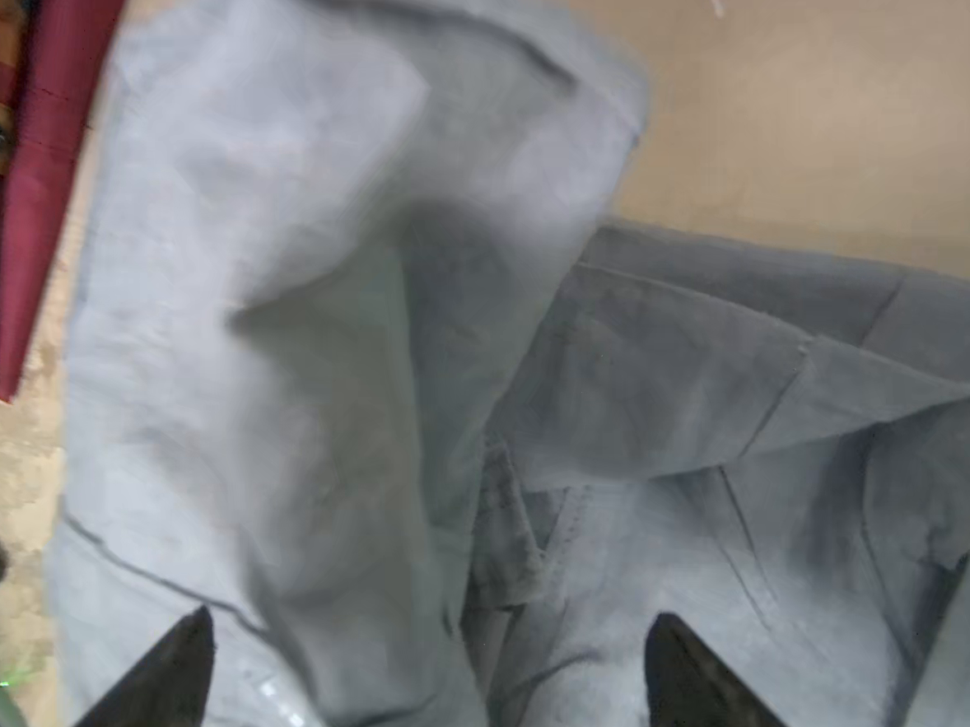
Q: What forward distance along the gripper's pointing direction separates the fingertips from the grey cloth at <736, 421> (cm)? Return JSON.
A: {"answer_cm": 4.4}
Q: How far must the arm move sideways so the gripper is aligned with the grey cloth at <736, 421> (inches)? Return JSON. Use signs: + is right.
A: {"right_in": 2.9}
